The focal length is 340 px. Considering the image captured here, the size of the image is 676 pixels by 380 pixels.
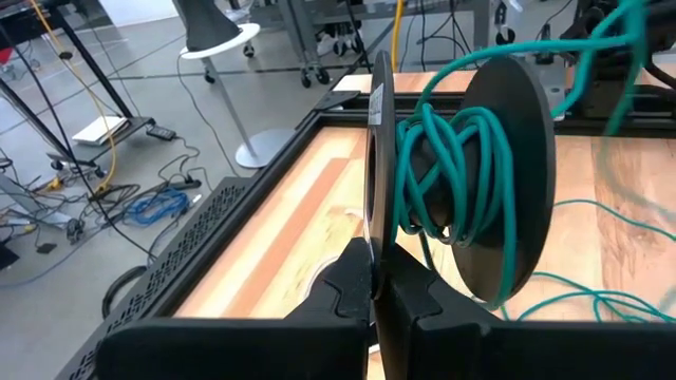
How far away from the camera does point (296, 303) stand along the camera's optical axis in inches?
12.51

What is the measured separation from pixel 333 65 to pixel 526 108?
8.966ft

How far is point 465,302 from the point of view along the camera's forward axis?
0.06m

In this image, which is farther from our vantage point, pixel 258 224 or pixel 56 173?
pixel 56 173

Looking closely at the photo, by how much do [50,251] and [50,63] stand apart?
2605 millimetres

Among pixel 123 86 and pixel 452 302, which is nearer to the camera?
pixel 452 302

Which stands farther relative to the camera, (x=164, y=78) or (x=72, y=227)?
(x=164, y=78)

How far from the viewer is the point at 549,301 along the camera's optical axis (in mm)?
264

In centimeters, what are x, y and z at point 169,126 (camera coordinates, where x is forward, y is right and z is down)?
(254.1, -127.9, -50.1)

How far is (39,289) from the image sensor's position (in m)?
1.56

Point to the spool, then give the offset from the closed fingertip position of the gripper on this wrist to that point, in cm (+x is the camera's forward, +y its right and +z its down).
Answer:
(464, 190), offset (-1.6, 2.4, -2.0)

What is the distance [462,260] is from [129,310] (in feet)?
2.10

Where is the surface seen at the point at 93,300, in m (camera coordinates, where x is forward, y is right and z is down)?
(1.423, -1.040, 0.451)

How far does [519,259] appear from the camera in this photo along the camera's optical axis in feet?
0.28

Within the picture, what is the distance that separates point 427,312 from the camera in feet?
0.20

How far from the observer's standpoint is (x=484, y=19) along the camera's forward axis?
1764mm

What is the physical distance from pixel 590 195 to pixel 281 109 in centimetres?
218.2

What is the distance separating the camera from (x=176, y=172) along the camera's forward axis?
2.00 metres
